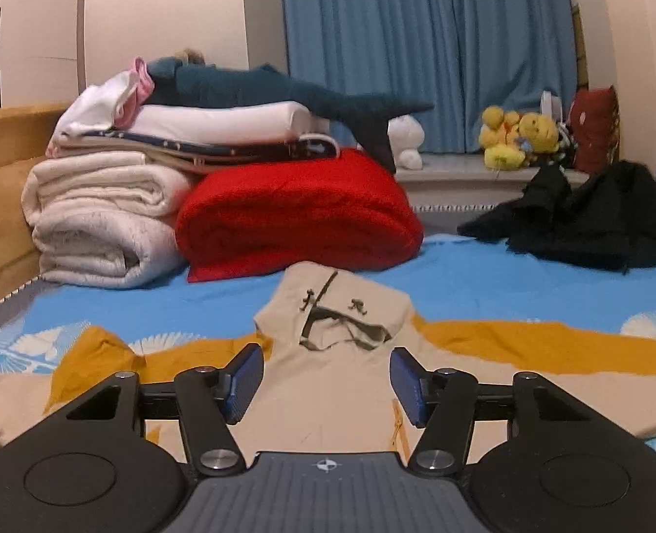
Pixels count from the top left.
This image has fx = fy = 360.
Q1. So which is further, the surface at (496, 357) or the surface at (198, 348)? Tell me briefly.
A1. The surface at (198, 348).

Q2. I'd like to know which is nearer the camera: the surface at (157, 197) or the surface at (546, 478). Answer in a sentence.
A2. It's the surface at (546, 478).

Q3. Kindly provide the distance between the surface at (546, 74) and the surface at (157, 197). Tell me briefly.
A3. Around 189.9 cm, point to point.

